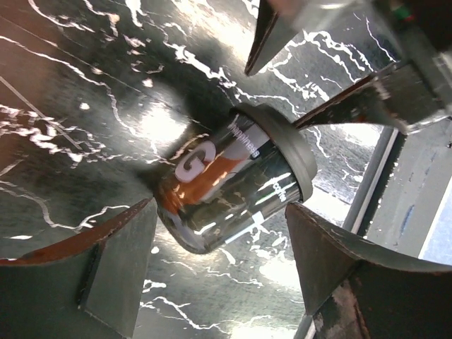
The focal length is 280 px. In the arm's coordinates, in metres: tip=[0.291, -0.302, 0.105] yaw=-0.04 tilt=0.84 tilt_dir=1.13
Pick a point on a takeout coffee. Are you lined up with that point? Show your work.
Takeout coffee: at (234, 180)
Going straight down, the gripper lands at: (207, 199)
Gap right in the picture ≈ 0.015 m
Gap up in the picture ≈ 0.012 m
Picture right, in the arm's axes = (cos(yaw), sin(yaw)) = (cos(-0.04), sin(-0.04)) = (0.999, -0.040)
Picture up, in the arm's axes = (-sin(yaw), cos(yaw)) = (0.040, 0.999)
Move = gap right · picture right + gap up · picture up = 0.015 · (0.999, -0.040) + 0.012 · (0.040, 0.999) = (0.015, 0.011) m
New position = tip + move = (0.291, -0.302) + (0.015, 0.011) = (0.306, -0.291) m
Length of the move = √(0.015² + 0.011²) = 0.019 m
Lined up (within 0.02 m)? 0.019 < 0.02, so yes
